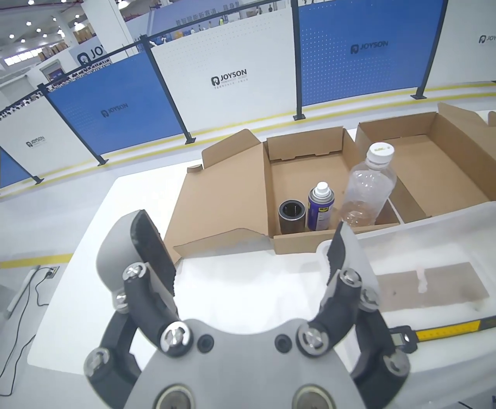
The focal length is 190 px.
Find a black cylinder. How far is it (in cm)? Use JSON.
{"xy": [291, 212], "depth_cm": 36.7}
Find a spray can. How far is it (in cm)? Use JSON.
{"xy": [321, 196], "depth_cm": 31.3}
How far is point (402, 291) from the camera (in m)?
0.286
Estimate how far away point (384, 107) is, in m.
2.044
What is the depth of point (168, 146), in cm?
258.0
